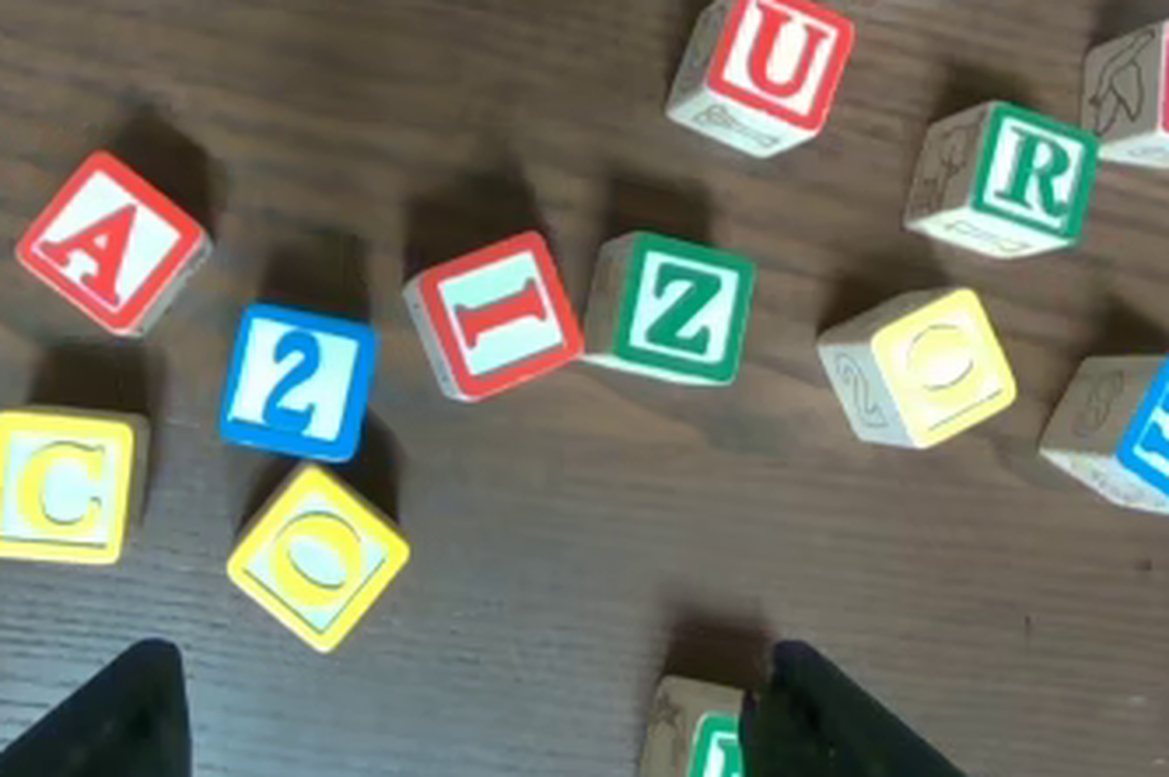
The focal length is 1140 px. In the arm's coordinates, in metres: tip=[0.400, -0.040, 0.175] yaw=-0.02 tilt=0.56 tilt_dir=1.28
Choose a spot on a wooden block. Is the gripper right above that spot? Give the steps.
Wooden block: pixel (316, 565)
Where the gripper would land: (336, 518)
Gap right in the image ≈ -0.004 m
Gap up in the image ≈ -0.010 m
Image right, in the arm's axes = (cos(yaw), sin(yaw)) = (cos(-0.02), sin(-0.02)) = (1.000, -0.020)
Image up, in the arm's axes = (-sin(yaw), cos(yaw)) = (0.020, 1.000)
Move = gap right · image right + gap up · image up = -0.004 · (1.000, -0.020) + (-0.010) · (0.020, 1.000) = (-0.004, -0.010) m
New position = tip + move = (0.400, -0.040) + (-0.004, -0.010) = (0.396, -0.050) m
Length of the move = √((-0.004)² + (-0.010)²) = 0.011 m
Lined up (within 0.02 m)? 0.011 < 0.02, so yes
